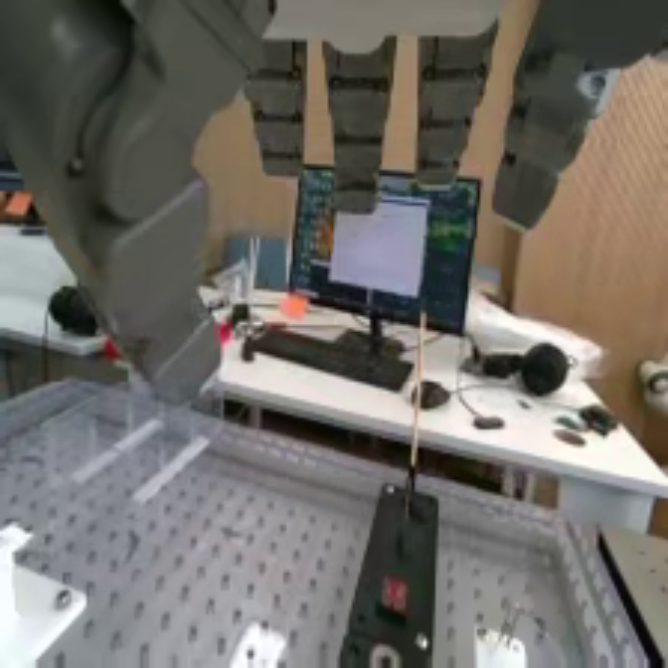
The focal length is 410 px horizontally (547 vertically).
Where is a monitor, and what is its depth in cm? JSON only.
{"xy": [451, 213], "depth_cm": 111.3}
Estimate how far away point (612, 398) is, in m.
2.464
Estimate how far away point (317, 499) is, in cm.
47.8
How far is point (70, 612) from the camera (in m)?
0.315
